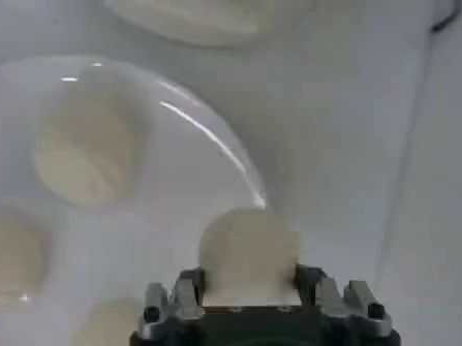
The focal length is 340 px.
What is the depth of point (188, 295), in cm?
15.5
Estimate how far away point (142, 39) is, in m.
0.29
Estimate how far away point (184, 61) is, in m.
0.29
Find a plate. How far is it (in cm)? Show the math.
Location: (120, 247)
Opposite edges: (84, 57), (84, 319)
Apparent size = 319 - 57 = 262 px
True size ≈ 20.4 cm
Depth = focal length * true size / apparent size = 340 * 20.4 / 262 = 26.5 cm
